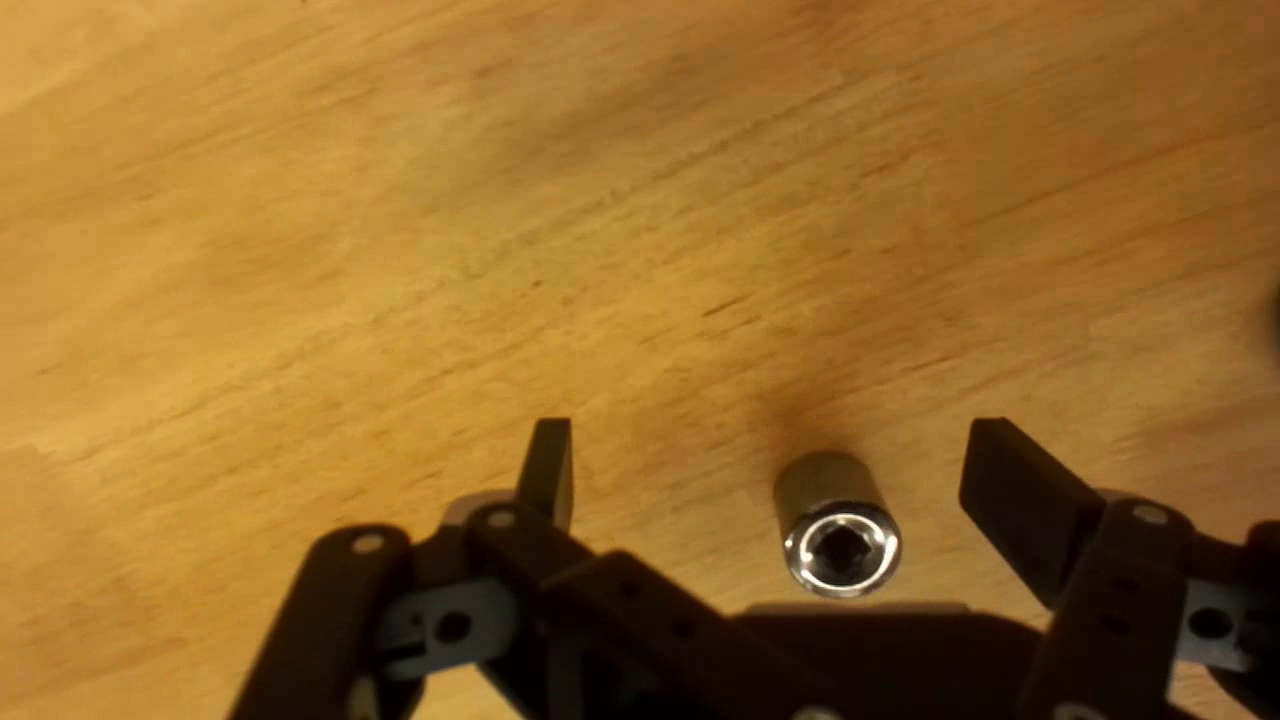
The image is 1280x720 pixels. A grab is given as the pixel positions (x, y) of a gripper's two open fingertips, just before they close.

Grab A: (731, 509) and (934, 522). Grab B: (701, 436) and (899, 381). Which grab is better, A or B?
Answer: A

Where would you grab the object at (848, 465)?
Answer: [[737, 536], [929, 486]]

